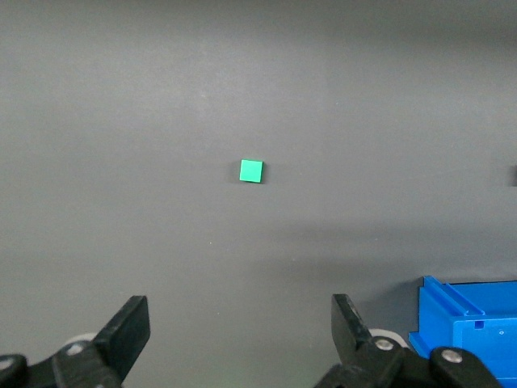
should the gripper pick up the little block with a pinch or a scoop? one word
Pinch
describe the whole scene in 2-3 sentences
A small green block sits by itself on a flat grey surface. A blue plastic bin is partly visible at the lower right, cut off by the frame edge. Two black gripper fingers with visible screws reach in from the bottom.
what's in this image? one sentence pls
A wrist or gripper camera view of a plain grey surface with a small green block, a blue plastic container at the right edge and black gripper fingers along the bottom.
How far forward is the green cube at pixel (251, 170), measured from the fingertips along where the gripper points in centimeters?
39.3 centimetres.
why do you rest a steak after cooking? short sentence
Resting lets the meat hold on to more of its juices when you cut it.
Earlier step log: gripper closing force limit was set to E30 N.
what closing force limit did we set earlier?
E30 N
